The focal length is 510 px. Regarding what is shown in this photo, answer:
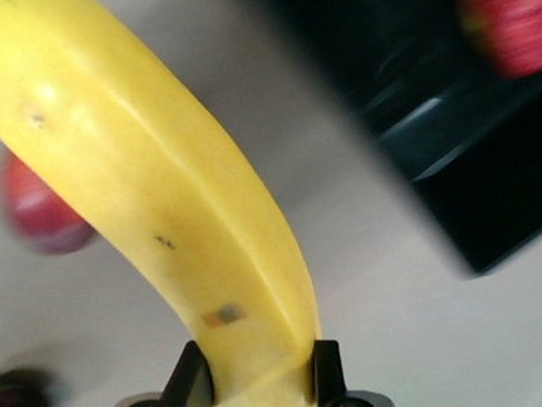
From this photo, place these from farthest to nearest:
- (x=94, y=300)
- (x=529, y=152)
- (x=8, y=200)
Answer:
1. (x=94, y=300)
2. (x=529, y=152)
3. (x=8, y=200)

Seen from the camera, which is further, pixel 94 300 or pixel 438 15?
pixel 94 300

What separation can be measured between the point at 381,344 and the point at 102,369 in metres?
0.243

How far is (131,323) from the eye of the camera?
0.411 meters

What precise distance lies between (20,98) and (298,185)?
0.280 meters

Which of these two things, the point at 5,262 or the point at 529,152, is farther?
the point at 5,262

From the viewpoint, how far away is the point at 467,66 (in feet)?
1.120

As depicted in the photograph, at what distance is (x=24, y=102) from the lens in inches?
4.02

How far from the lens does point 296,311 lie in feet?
0.449

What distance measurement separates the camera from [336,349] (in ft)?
0.502

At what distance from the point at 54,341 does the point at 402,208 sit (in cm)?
28.9

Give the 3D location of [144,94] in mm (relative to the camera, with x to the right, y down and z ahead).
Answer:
(-28, -24, 113)

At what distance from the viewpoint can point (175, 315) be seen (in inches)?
16.33

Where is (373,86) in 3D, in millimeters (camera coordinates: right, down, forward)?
(69, -79, 339)

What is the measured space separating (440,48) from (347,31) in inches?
2.66

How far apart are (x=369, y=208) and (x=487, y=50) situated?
0.141 meters

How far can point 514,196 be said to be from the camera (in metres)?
0.318

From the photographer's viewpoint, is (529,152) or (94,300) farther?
(94,300)

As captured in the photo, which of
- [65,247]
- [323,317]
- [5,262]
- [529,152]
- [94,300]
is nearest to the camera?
[65,247]

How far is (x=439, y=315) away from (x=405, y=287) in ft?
0.180

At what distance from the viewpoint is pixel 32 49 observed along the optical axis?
0.328 feet

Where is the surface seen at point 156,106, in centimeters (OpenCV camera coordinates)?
(-2.5, -2.2, 11.4)

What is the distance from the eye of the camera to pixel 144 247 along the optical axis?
0.400 ft
